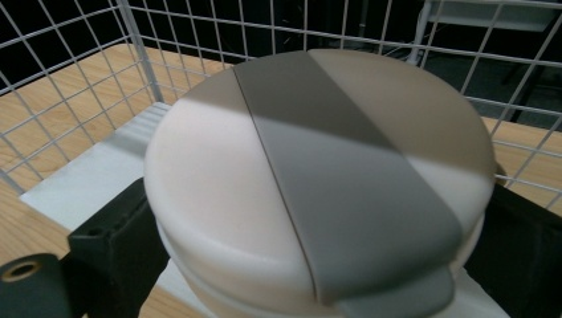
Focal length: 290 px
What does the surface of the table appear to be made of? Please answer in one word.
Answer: Wood
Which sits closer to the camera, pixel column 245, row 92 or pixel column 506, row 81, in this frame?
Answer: pixel column 245, row 92
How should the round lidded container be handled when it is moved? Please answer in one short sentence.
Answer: Grip it securely around the sides and keep it upright in case it has contents.
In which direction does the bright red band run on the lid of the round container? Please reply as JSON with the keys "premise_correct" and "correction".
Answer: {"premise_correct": false, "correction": "The band across the lid is grey, not bright red."}
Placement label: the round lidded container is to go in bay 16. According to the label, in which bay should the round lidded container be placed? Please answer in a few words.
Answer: In bay 16
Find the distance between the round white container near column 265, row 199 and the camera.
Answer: about 5.5cm
